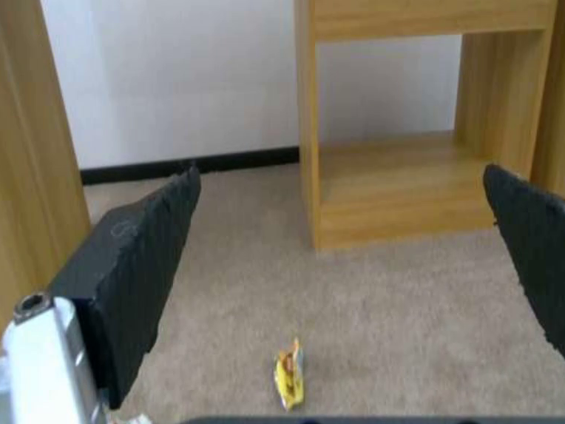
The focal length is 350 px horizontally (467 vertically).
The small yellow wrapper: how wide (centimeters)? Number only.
4.9
